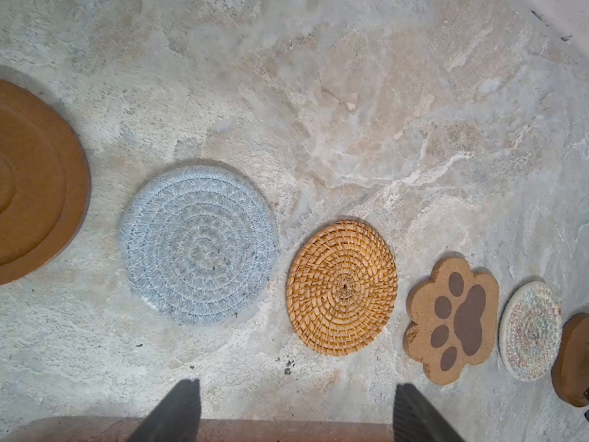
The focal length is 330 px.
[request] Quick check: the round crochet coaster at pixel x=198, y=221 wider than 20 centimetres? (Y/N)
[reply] N
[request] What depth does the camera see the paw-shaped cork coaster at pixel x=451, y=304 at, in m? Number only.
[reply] 0.319
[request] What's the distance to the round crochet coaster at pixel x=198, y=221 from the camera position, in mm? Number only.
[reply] 225
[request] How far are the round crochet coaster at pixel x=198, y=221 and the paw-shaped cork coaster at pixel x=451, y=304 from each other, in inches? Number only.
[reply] 9.8
